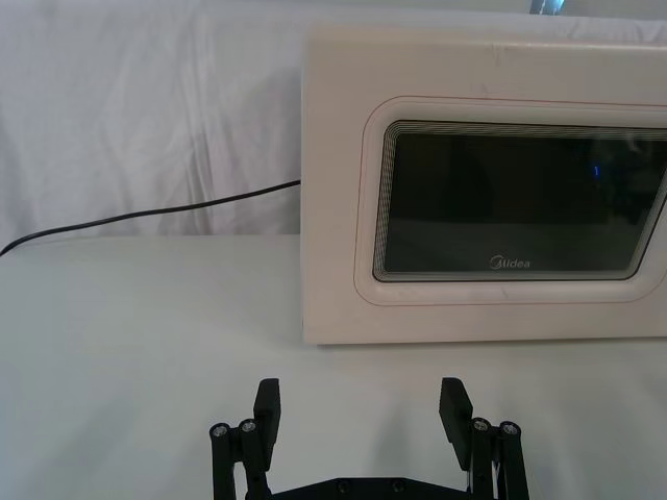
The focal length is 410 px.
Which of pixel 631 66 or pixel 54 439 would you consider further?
pixel 54 439

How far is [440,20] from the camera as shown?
574mm

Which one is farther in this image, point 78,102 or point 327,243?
point 78,102

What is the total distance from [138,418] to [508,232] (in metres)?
0.315

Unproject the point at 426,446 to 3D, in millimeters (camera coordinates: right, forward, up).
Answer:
(63, 288, -137)

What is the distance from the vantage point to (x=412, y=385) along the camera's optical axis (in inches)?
13.28

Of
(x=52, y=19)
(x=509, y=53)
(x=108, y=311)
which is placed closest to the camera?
(x=509, y=53)

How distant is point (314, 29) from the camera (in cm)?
24.7

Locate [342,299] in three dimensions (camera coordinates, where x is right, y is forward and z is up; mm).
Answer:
(5, 328, -38)

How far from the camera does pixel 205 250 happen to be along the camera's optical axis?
54.7 cm

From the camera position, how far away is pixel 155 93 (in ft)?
1.861

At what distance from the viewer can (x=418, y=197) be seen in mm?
298

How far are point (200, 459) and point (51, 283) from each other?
315 millimetres

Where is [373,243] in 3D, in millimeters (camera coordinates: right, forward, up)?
(28, 308, 6)

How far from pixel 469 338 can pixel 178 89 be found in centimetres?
49.6

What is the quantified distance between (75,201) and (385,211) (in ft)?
1.726

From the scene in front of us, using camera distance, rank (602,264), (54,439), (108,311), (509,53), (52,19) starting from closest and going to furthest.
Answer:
1. (509,53)
2. (54,439)
3. (602,264)
4. (108,311)
5. (52,19)

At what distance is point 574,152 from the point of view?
29.3cm

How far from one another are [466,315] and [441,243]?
72 mm

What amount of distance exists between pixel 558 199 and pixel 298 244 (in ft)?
1.114

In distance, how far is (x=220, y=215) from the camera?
648mm

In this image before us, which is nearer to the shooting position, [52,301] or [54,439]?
[54,439]

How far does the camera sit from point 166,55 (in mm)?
551
